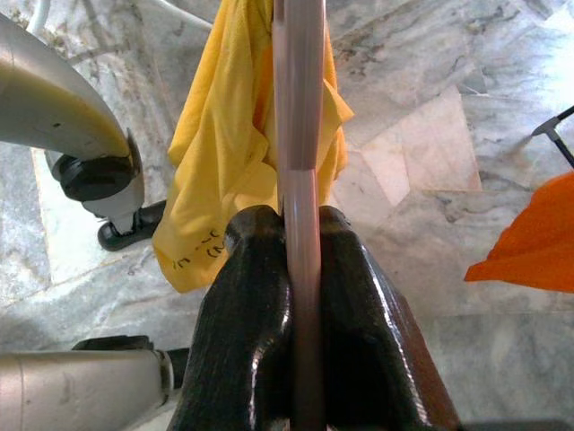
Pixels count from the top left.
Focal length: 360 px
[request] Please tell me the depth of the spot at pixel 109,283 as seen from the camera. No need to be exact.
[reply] about 72cm
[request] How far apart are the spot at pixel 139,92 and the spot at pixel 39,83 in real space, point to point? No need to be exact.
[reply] about 62cm
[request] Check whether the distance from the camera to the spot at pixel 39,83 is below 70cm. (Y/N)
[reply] Y
